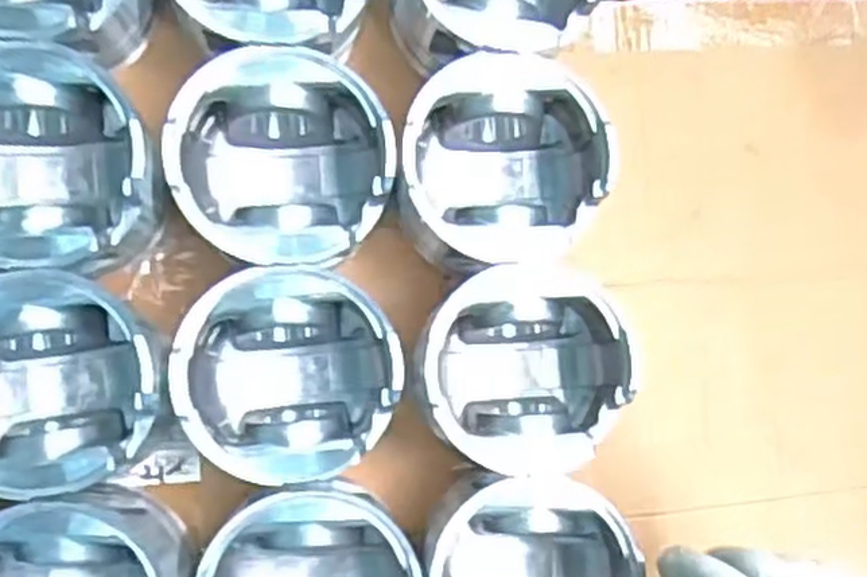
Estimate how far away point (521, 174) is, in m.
0.482
